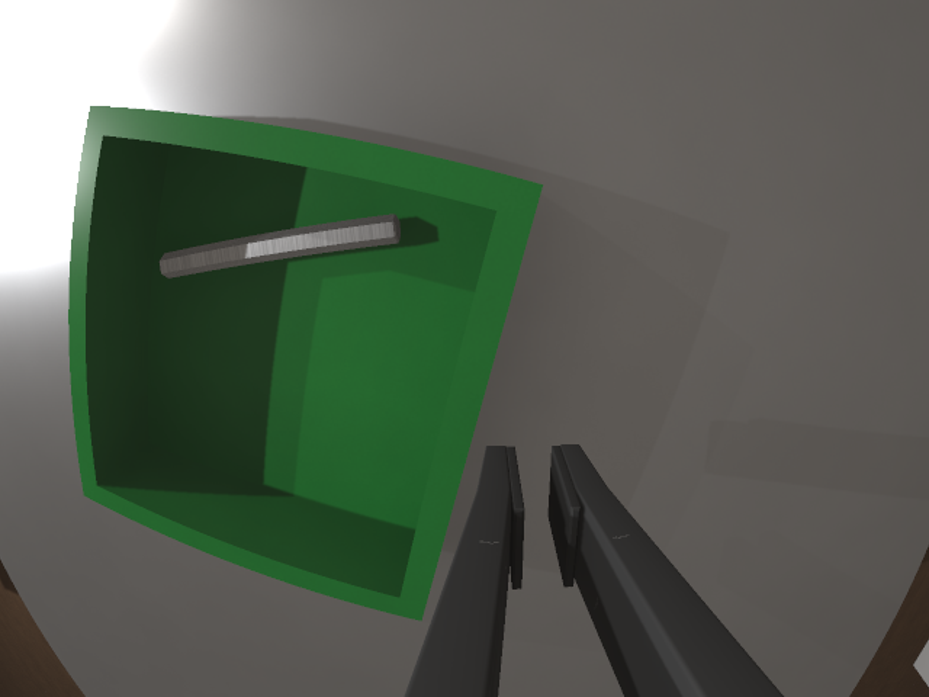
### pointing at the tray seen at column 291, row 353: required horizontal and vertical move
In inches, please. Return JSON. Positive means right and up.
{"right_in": -2.8, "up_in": 0.8}

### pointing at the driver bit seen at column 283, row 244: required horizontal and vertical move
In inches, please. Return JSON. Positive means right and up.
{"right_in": -2.6, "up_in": 2.1}

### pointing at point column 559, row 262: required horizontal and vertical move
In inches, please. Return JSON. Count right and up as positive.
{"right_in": 0.4, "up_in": 1.9}

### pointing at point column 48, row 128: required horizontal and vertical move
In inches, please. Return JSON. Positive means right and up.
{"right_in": -7.1, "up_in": 4.3}

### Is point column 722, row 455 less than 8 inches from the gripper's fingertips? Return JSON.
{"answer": true}

